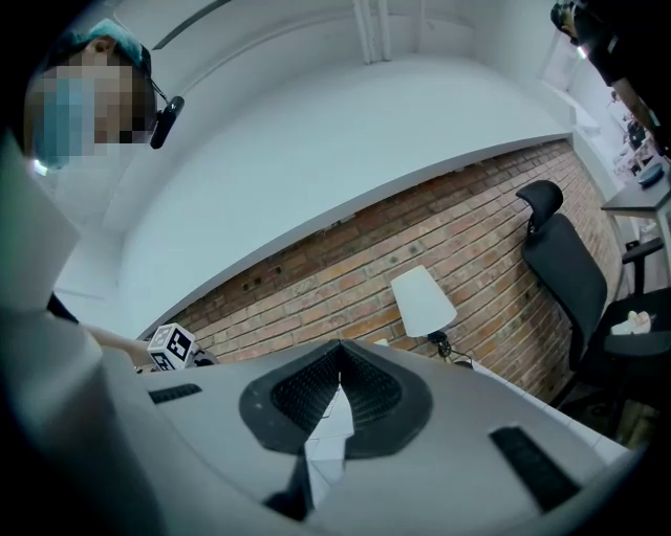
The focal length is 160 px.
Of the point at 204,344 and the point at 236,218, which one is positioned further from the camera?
the point at 204,344

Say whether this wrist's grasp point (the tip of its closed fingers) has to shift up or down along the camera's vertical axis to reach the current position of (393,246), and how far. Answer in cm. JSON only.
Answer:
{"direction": "up", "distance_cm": 11.6}

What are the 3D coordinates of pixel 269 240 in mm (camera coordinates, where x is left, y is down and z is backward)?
(251, -81, -540)

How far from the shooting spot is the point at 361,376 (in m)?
0.08

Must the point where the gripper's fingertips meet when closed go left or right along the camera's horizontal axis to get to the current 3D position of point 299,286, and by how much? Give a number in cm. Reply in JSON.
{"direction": "left", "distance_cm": 15.8}

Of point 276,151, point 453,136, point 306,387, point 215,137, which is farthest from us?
point 215,137

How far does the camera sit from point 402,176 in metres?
0.50

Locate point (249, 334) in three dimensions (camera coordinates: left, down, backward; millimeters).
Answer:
(414, 328, -629)

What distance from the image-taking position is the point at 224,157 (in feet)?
2.52

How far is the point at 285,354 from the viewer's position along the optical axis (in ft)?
0.26

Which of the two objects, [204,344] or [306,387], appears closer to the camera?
[306,387]

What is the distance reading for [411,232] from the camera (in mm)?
588

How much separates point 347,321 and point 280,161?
75.0 centimetres

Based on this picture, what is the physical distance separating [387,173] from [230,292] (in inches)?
34.63

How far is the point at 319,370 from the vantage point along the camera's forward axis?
0.08 meters

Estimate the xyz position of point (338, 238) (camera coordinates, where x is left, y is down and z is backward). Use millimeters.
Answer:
(7, -101, -642)

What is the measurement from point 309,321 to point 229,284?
477 mm

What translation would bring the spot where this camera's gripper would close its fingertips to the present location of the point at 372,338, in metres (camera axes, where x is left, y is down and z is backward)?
(-0.125, 0.220, -0.424)

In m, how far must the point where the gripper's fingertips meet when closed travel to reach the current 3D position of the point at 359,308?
0.48

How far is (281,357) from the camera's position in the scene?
0.246ft

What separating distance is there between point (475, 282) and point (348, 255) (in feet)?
1.67

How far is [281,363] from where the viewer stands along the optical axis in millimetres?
68

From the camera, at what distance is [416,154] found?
0.50 metres

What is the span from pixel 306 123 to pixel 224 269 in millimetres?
836

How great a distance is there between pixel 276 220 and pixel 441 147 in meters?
0.72

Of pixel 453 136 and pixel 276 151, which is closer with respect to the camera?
pixel 453 136

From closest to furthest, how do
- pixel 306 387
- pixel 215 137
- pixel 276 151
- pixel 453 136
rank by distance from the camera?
pixel 306 387
pixel 453 136
pixel 276 151
pixel 215 137
